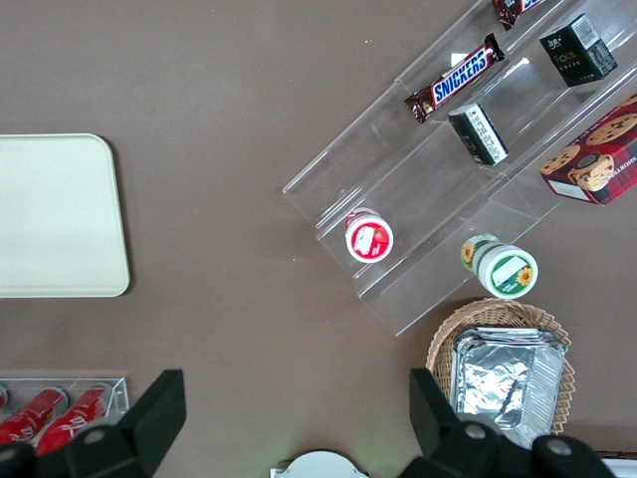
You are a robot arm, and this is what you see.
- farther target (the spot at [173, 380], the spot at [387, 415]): the spot at [387, 415]
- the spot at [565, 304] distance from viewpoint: 649 mm
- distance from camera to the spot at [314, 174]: 594 mm
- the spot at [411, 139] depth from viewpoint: 583 mm
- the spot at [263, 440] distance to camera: 724 mm
